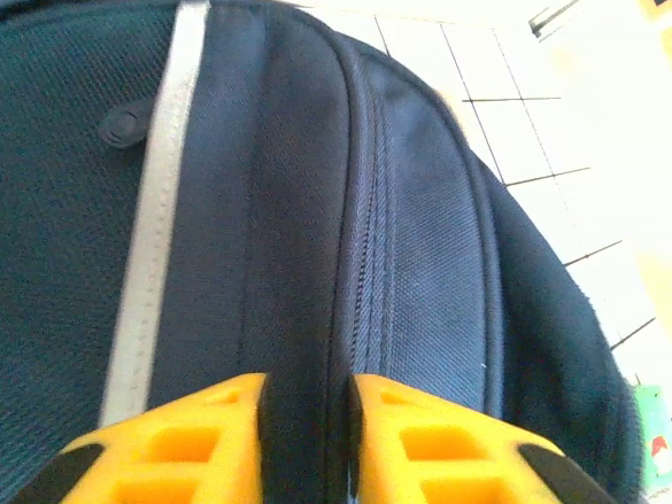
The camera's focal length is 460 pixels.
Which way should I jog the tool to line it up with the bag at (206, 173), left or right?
left
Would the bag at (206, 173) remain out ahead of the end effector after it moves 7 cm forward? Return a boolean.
false
